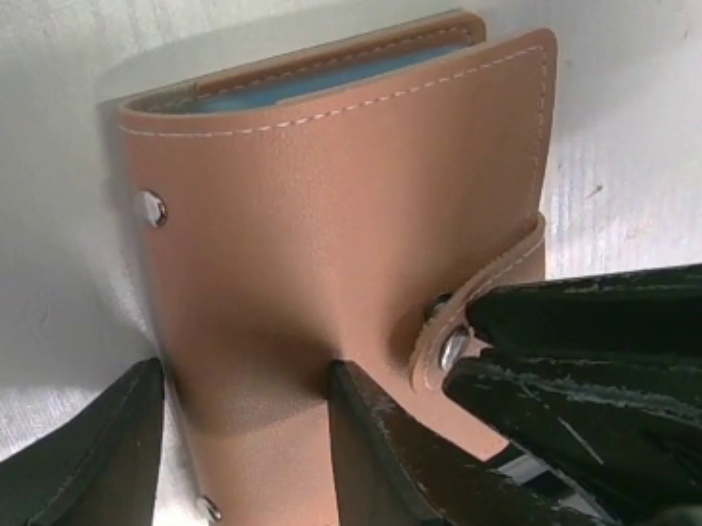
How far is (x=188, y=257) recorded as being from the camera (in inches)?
4.92

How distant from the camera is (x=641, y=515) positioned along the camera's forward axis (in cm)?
13.6

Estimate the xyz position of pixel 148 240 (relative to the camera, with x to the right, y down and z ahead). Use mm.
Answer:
(-35, -4, 128)

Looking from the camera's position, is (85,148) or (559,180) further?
(559,180)

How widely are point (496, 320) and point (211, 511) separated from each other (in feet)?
0.246

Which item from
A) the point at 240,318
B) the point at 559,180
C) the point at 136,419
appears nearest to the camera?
the point at 136,419

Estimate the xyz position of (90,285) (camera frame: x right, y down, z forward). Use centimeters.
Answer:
(-4.7, 0.4, 13.2)

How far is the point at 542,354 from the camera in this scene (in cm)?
13.7

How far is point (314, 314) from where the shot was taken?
0.138 metres

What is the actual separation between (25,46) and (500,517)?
92 millimetres

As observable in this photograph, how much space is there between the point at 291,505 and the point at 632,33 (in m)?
0.127

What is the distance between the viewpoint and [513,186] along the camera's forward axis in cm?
15.0

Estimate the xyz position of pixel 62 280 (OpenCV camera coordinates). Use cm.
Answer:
(-5.1, 0.3, 12.8)

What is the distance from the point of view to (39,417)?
5.44 inches

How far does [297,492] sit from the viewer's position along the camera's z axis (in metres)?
0.162

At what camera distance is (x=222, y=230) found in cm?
12.2

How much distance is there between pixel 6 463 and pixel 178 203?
0.050 metres

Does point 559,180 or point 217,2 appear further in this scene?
point 559,180

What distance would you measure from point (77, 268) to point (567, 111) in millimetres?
111

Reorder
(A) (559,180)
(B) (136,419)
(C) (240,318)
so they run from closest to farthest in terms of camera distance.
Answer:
(B) (136,419), (C) (240,318), (A) (559,180)

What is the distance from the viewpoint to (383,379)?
0.157m

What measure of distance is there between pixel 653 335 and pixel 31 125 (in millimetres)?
110

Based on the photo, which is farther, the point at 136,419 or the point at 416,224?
the point at 416,224
